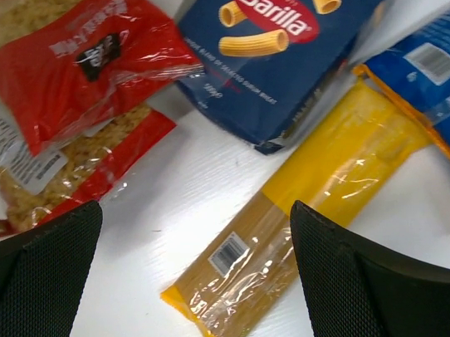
How far to go forward till I'm level with the dark-blue box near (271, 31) (metres)?
Approx. 0.190 m.

By how much should the gripper move forward to bring its tips level with the long yellow bag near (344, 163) (metres)?
Approx. 0.106 m.

The long yellow bag right of the gripper?
Yes.

How far do I shift left or right to line up with the dark-blue box (metres)?
0.061 m to the right.

